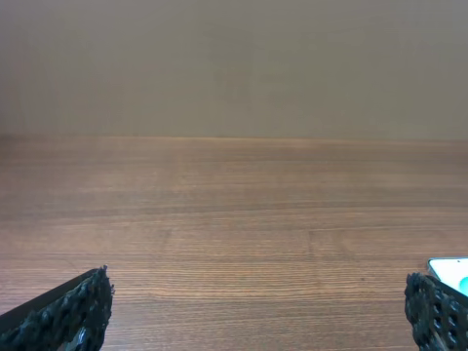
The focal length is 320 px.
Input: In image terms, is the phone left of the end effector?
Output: No
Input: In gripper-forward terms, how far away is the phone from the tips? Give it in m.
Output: 0.176
